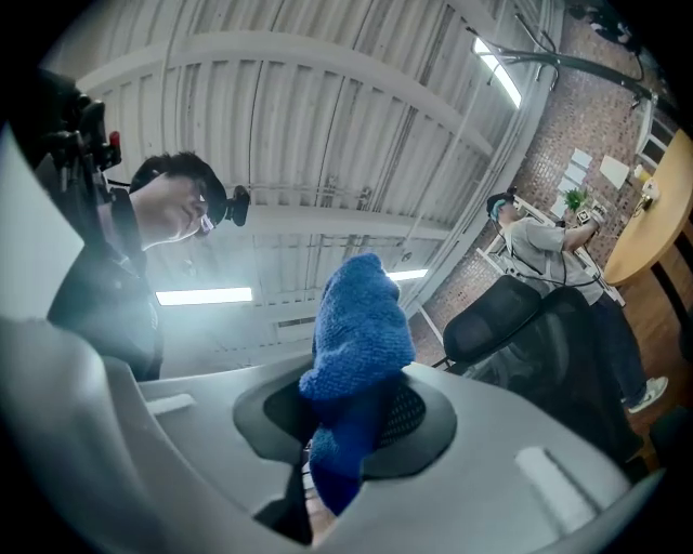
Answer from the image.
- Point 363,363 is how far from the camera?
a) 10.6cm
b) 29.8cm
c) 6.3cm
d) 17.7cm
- c
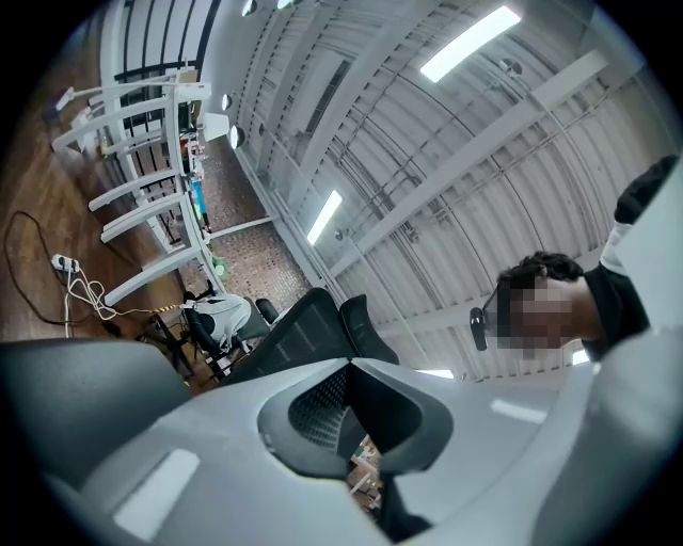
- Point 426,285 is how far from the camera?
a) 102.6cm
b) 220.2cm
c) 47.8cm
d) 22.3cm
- b
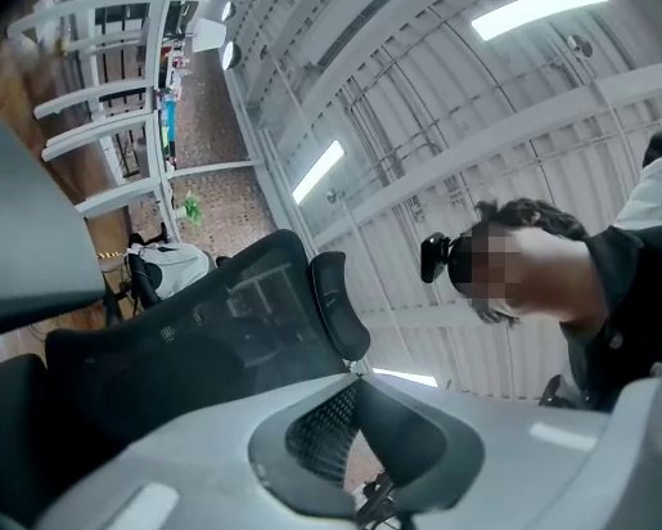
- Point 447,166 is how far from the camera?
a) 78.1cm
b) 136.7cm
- b
